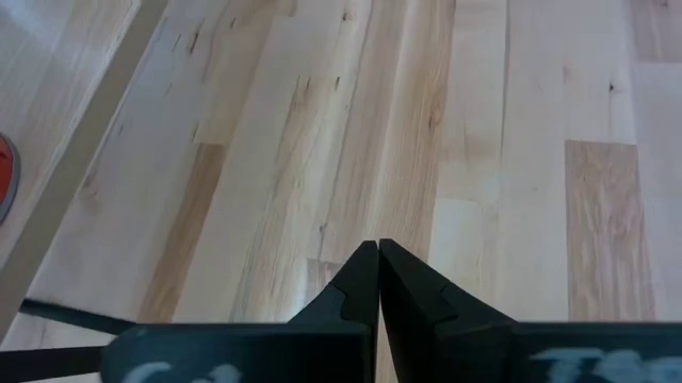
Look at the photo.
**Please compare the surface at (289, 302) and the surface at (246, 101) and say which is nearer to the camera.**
the surface at (289, 302)

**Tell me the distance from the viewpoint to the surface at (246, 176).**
28.5 cm

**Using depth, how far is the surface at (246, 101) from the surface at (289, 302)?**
18.2 cm

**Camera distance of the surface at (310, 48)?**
32.3 cm

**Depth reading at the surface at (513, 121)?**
26.3 cm

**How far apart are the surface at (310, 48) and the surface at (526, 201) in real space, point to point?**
23.0 cm

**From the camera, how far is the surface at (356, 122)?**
28.6 cm

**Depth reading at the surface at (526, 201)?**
24.0 cm

